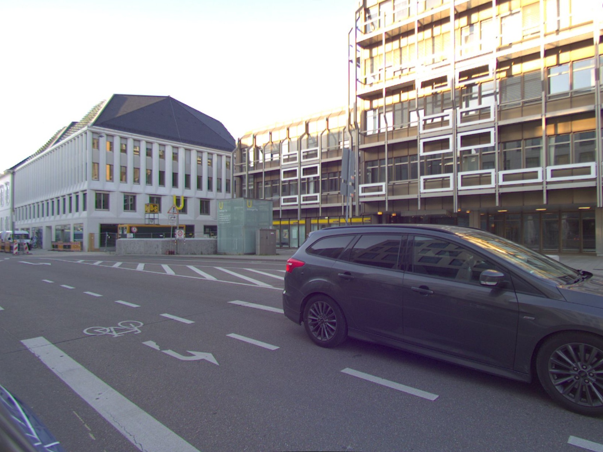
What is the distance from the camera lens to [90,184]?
41711 mm

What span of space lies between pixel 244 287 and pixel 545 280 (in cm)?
742

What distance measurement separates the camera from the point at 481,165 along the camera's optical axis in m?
24.0

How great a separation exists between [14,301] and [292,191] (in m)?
31.4

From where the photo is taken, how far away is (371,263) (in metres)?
4.12

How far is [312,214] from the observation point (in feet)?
118

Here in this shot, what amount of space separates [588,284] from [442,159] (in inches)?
957

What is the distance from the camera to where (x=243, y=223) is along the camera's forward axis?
2754 cm

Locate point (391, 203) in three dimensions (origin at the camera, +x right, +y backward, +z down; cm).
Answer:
(679, -2795, -164)

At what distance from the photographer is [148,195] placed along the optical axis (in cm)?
4607

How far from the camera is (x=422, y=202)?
2637 centimetres

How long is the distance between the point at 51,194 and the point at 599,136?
58.5 m

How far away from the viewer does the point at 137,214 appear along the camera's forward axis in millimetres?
45269

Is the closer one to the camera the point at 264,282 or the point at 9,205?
the point at 264,282

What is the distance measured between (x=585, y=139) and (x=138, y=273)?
23.7 m

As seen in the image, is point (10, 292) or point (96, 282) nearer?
point (10, 292)

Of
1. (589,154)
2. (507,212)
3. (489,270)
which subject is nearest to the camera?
(489,270)

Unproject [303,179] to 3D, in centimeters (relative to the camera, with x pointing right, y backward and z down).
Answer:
(22, -3572, -432)

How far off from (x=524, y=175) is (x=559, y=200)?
2328 mm

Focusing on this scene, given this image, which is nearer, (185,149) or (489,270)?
(489,270)

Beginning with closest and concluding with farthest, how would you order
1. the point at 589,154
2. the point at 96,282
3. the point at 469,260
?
the point at 469,260 → the point at 96,282 → the point at 589,154

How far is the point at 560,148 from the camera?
24760 mm

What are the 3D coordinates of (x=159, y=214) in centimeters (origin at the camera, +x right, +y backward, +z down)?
(-1743, -4724, -136)
